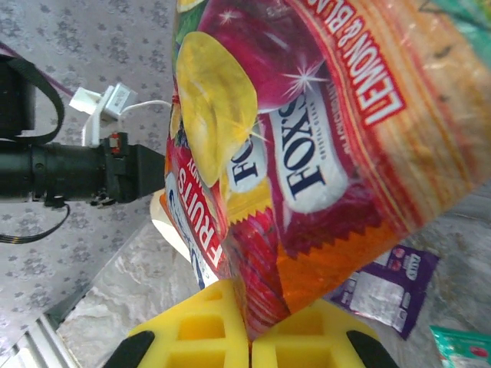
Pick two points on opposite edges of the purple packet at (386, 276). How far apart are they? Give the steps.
Actual size ≈ 12.3 cm
Edge pixels: (366, 316), (402, 245)
Apparent size = √((402 - 366)² + (316 - 245)²) = 80 px
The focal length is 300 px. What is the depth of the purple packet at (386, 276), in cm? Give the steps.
Distance from the camera = focal length · actual size / apparent size = 300 · 12.3 / 80 = 46.1 cm
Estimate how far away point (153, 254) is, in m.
0.63
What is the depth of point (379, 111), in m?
0.05
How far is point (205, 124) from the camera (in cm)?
8.1
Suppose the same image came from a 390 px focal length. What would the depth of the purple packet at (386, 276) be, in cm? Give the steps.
Distance from the camera = focal length · actual size / apparent size = 390 · 12.3 / 80 = 60.0 cm
